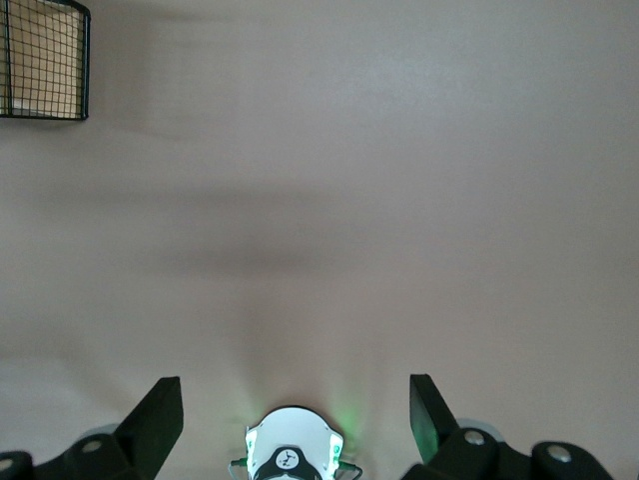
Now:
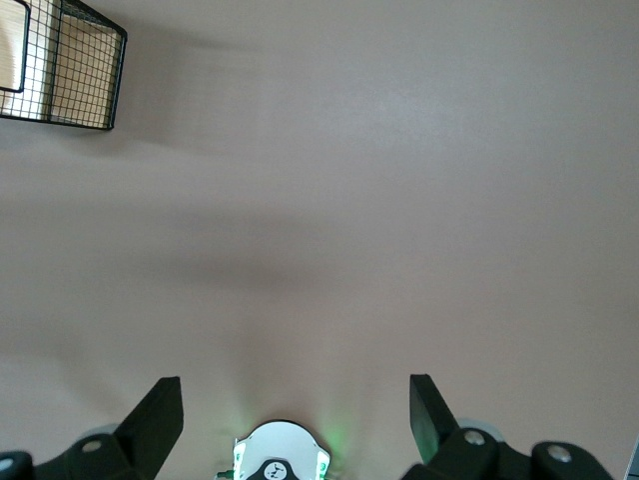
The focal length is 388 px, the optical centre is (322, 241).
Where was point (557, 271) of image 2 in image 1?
[571, 236]
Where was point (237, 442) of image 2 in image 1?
[248, 430]
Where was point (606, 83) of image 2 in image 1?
[622, 24]
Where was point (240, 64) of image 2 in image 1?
[215, 36]
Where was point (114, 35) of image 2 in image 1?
[75, 14]
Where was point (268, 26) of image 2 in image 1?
out of view
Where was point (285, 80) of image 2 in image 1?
[265, 50]
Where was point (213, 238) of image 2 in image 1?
[204, 226]
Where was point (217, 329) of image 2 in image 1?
[217, 319]
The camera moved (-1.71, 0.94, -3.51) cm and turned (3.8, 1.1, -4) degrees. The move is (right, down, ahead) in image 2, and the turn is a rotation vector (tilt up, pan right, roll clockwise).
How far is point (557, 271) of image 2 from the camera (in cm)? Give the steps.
Same point in image 1: (571, 236)
Lens distortion: small
Without the rotation = (571, 236) rotated by (-3.8, -1.1, 4) degrees = (560, 279)
Disparity in y = 279 - 271 = 8 px, too small to triangulate
Estimated depth: about 65.5 cm
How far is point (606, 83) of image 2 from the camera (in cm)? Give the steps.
Same point in image 1: (622, 24)
Lens distortion: small
Without the rotation = (622, 24) rotated by (-3.8, -1.1, 4) degrees = (614, 79)
Disparity in x = 614 - 606 = 8 px, too small to triangulate
Estimated depth: about 58.8 cm
